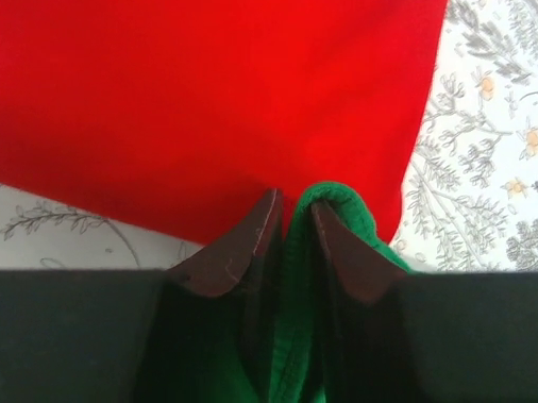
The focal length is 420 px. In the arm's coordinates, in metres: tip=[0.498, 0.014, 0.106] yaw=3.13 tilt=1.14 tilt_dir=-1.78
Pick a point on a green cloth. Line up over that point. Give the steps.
Green cloth: at (223, 381)
Where the gripper would land: (263, 209)
Gap right in the picture ~ -0.041 m
Gap up in the picture ~ -0.034 m
Picture right, in the arm's axes = (cos(yaw), sin(yaw)) = (cos(3.13), sin(3.13)) = (-1.000, 0.012)
Picture up, in the arm's axes = (-sin(yaw), cos(yaw)) = (-0.012, -1.000)
Move = gap right * picture right + gap up * picture up = -0.041 * (-1.000, 0.012) + (-0.034) * (-0.012, -1.000) = (0.041, 0.034) m
Goal = tip + move = (0.498, 0.014) + (0.041, 0.034) = (0.539, 0.048) m
Distance to move = sqrt(0.041**2 + 0.034**2) = 0.053 m
Lined up before the move (within 0.02 m)? 0.053 >= 0.02, so no
